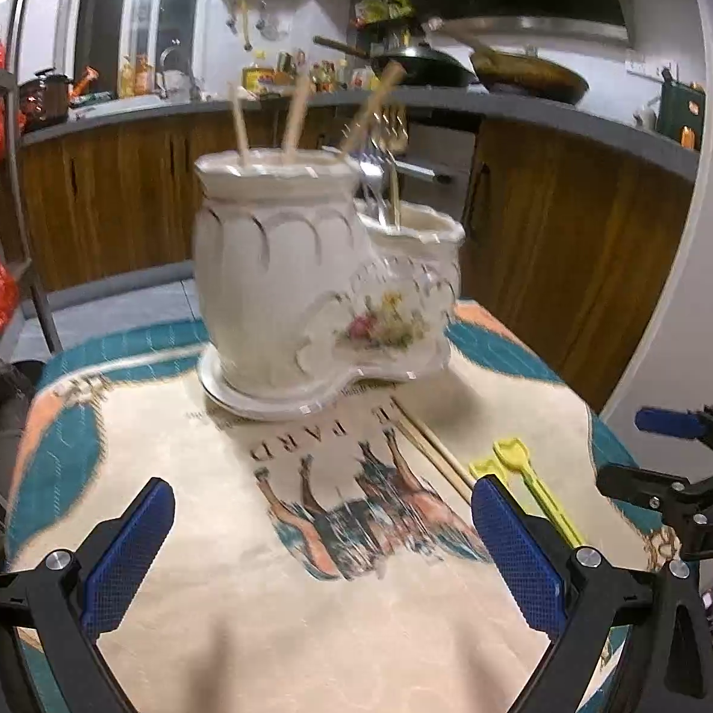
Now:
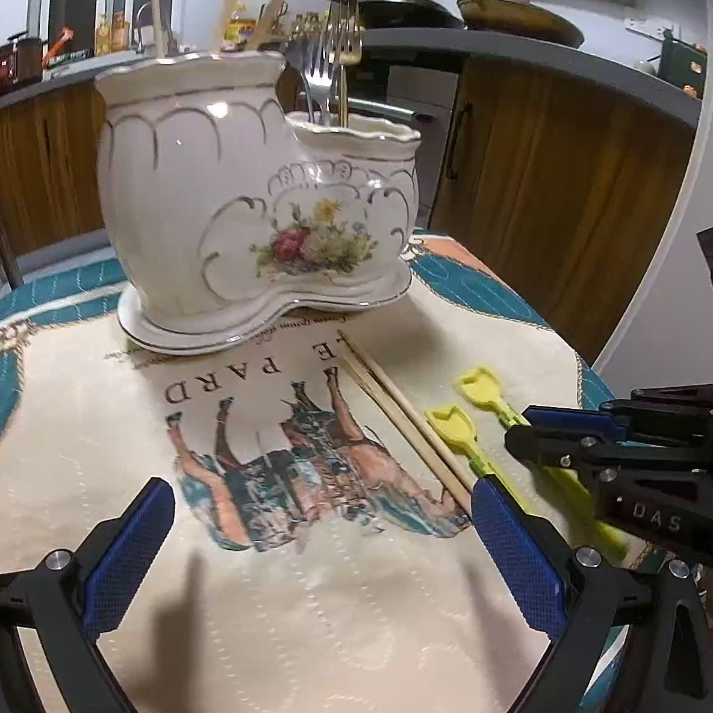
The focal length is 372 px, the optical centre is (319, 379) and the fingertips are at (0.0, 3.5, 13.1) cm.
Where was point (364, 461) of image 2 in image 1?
[423, 506]
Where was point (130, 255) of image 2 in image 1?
[224, 332]
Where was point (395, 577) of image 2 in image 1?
[452, 592]
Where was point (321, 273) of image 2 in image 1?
[382, 350]
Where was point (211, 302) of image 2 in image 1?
[297, 376]
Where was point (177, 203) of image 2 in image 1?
[280, 295]
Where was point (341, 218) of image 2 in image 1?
[402, 306]
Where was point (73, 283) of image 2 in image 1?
[144, 343]
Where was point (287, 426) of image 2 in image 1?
[360, 480]
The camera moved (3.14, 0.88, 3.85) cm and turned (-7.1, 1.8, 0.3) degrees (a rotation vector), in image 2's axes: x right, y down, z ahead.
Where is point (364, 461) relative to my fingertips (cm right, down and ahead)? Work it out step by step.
In image 1: (423, 506)
Lens distortion: too large to triangulate
Estimated depth ≈ 16.2 cm
Right of the camera = (x - centre x) * depth / focal length = (364 - 319) * 16.2 / 372 = 2.0 cm
Down from the camera = (y - centre y) * depth / focal length = (461 - 379) * 16.2 / 372 = 3.6 cm
From the fingertips = (right, down, depth) - fingertips = (2.0, 3.6, 16.2) - (0.0, 3.5, 13.1) = (2.0, 0.1, 3.1) cm
Is that point where the fingertips would close? no
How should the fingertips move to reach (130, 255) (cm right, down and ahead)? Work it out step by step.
In image 1: (224, 332)
Lens distortion: too large to triangulate
Estimated depth ≈ 14.5 cm
Right of the camera ≈ -8.5 cm
Down from the camera ≈ -5.6 cm
From the fingertips = (right, down, depth) - fingertips = (-8.5, -5.6, 14.5) - (0.0, 3.5, 13.1) = (-8.5, -9.1, 1.4) cm
Is that point where the fingertips would close? no
